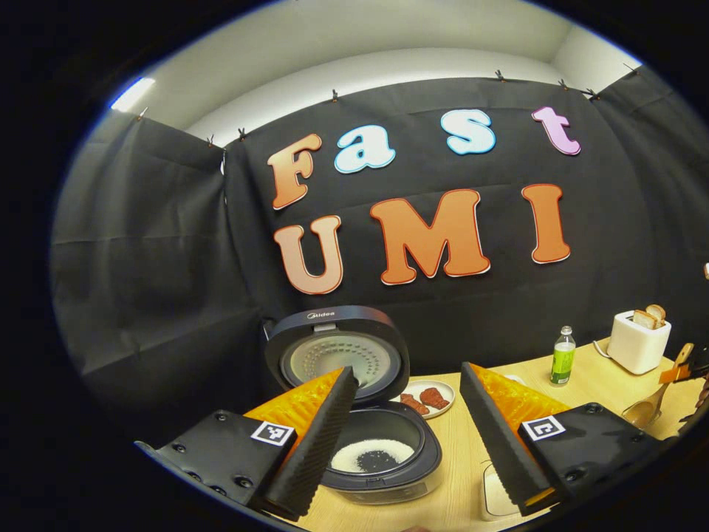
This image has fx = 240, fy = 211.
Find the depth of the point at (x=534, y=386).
approx. 40.7 cm
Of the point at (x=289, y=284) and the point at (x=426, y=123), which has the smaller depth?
the point at (x=426, y=123)
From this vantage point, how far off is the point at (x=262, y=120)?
approx. 101.7 cm
